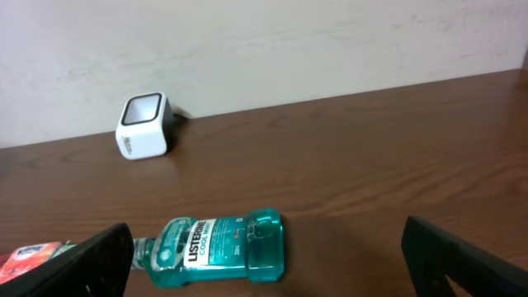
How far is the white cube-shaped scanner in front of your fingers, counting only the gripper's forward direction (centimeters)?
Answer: About 36.3 centimetres
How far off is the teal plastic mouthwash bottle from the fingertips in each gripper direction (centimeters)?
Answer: Left 3.5 centimetres, down 11.9 centimetres, forward 11.7 centimetres
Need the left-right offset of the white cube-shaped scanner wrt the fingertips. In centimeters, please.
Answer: Left 20.8 centimetres
